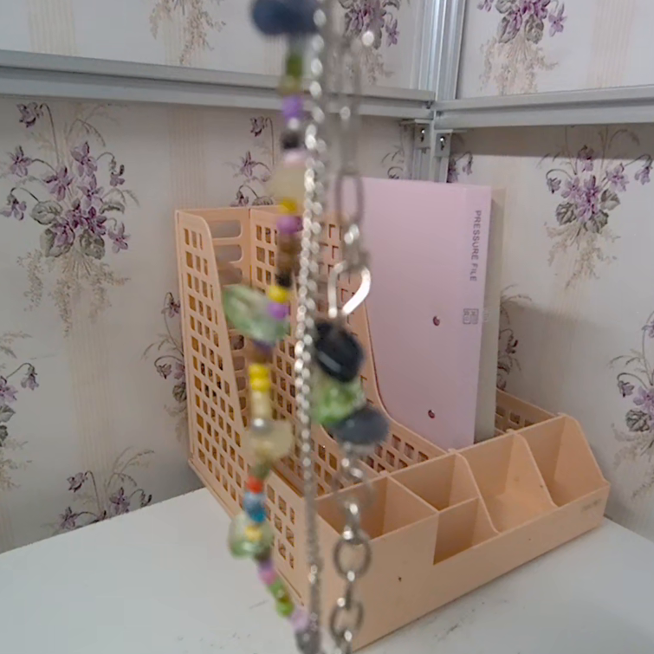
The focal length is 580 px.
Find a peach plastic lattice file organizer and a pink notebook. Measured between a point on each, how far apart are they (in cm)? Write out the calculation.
Peach plastic lattice file organizer: at (472, 510), depth ≈ 50.4 cm
Pink notebook: at (425, 221), depth ≈ 51.1 cm
Gap across the image ≈ 23.8 cm
Depth gap = 51.1 - 50.4 = 0.7 cm
Distance = sqrt(gap across the image^2 + depth gap^2) = sqrt(23.8^2 + 0.7^2) = 23.8 cm
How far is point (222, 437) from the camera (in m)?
0.589
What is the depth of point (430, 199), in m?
0.501
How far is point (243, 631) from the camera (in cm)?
45.6
